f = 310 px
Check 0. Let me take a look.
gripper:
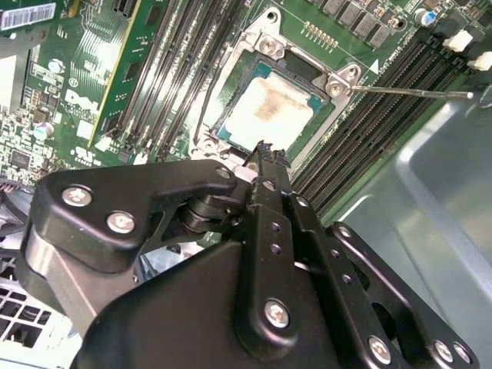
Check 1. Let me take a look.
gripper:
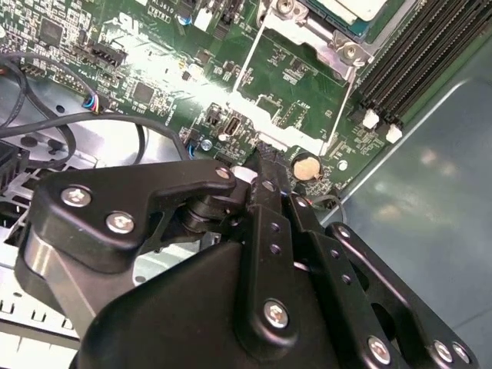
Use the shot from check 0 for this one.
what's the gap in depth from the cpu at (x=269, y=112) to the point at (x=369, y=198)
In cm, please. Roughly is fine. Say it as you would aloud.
four centimetres
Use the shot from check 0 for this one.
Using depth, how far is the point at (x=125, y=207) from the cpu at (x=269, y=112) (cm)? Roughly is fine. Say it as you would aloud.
twelve centimetres
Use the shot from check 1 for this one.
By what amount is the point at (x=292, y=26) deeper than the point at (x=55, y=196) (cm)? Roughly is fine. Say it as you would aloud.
ten centimetres
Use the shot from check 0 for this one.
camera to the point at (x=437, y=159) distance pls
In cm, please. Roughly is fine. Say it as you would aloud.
eighteen centimetres
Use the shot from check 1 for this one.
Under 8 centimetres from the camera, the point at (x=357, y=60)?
no
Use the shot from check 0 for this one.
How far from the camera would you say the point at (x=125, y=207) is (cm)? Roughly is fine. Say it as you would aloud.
seven centimetres
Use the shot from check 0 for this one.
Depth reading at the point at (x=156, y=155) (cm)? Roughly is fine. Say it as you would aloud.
twenty centimetres
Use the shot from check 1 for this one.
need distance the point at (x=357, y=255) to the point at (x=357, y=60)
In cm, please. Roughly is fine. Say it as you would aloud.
twelve centimetres
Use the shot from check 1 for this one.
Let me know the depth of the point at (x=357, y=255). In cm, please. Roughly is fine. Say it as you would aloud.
eleven centimetres
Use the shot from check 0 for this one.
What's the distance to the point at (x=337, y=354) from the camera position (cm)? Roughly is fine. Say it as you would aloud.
seven centimetres
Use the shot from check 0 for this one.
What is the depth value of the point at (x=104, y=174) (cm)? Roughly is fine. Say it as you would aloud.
eight centimetres
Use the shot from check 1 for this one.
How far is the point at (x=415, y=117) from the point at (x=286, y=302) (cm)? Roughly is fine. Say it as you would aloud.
nineteen centimetres
